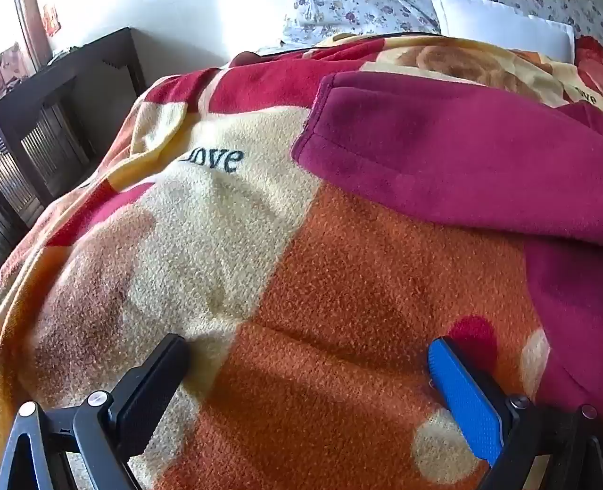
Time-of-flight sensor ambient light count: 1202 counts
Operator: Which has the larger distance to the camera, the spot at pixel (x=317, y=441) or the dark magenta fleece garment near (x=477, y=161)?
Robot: dark magenta fleece garment near (x=477, y=161)
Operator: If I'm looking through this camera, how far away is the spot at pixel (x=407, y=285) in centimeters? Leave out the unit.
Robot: 10.8
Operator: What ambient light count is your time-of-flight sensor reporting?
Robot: My time-of-flight sensor reports an ambient light count of 1202 counts.
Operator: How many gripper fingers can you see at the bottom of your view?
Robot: There are two gripper fingers.
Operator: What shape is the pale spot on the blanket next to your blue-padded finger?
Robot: Roughly round
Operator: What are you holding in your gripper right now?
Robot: Nothing, it's empty
